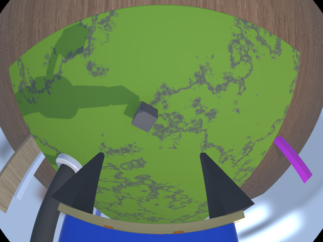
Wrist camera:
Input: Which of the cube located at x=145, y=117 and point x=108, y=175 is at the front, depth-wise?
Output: cube located at x=145, y=117
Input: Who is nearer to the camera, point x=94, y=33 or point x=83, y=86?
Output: point x=94, y=33
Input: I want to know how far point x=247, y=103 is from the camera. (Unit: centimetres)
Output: 18.0
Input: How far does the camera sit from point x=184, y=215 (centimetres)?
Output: 52.7
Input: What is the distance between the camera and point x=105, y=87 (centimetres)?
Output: 16.1
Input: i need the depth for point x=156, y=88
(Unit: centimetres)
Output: 16.6
